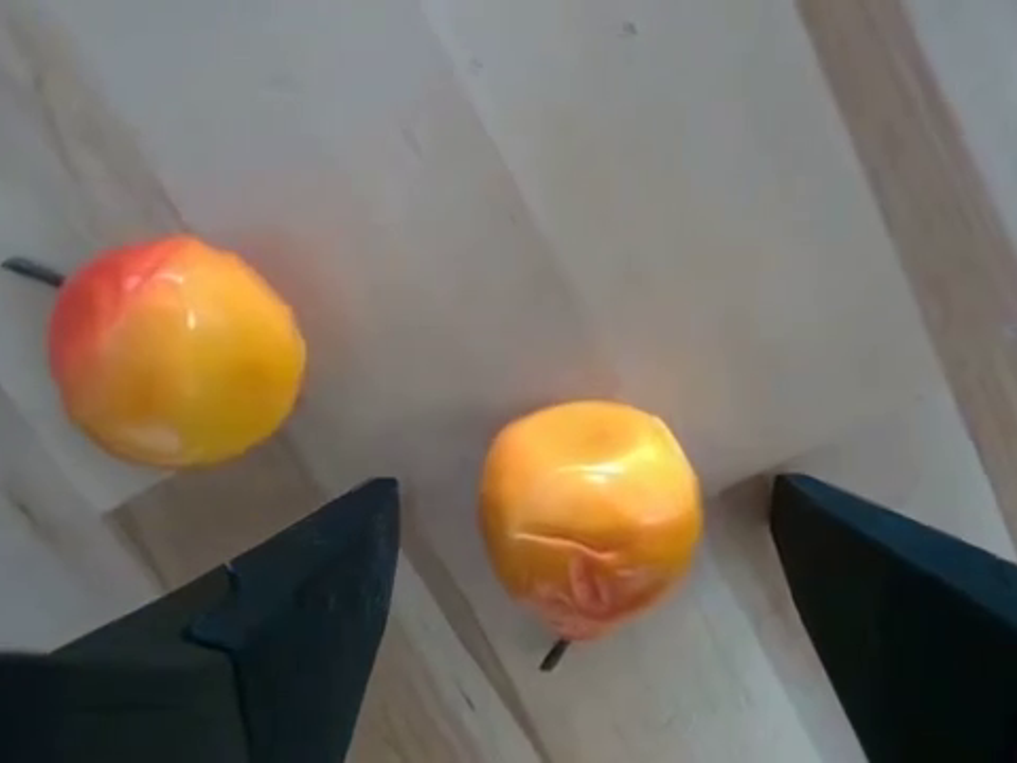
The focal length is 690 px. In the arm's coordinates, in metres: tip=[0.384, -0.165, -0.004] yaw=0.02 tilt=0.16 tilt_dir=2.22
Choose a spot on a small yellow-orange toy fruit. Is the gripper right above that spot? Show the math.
Small yellow-orange toy fruit: pixel (590, 494)
Where the gripper would land: (600, 499)
Gap right in the image ≈ -0.002 m
Gap up in the image ≈ 0.009 m
Image right, in the arm's axes = (cos(yaw), sin(yaw)) = (cos(0.02), sin(0.02)) = (1.000, 0.020)
Image up, in the arm's axes = (-sin(yaw), cos(yaw)) = (-0.020, 1.000)
Move = gap right × image right + gap up × image up = -0.002 × (1.000, 0.020) + 0.009 × (-0.020, 1.000) = (-0.002, 0.009) m
Goal = tip + move = (0.384, -0.165) + (-0.002, 0.009) = (0.382, -0.156) m
Length of the move = √((-0.002)² + 0.009²) = 0.009 m
Lined up (within 0.02 m)? 0.009 < 0.02, so yes
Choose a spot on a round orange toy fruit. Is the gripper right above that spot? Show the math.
Round orange toy fruit: pixel (174, 335)
Where the gripper would land: (600, 499)
Gap right in the image ≈ -0.051 m
Gap up in the image ≈ 0.030 m
Image right, in the arm's axes = (cos(yaw), sin(yaw)) = (cos(0.02), sin(0.02)) = (1.000, 0.020)
Image up, in the arm's axes = (-sin(yaw), cos(yaw)) = (-0.020, 1.000)
Move = gap right × image right + gap up × image up = -0.051 × (1.000, 0.020) + 0.030 × (-0.020, 1.000) = (-0.052, 0.029) m
Goal = tip + move = (0.384, -0.165) + (-0.052, 0.029) = (0.332, -0.136) m
Length of the move = √((-0.052)² + 0.029²) = 0.060 m
Lined up (within 0.02 m)? 0.060 ≥ 0.02, so no
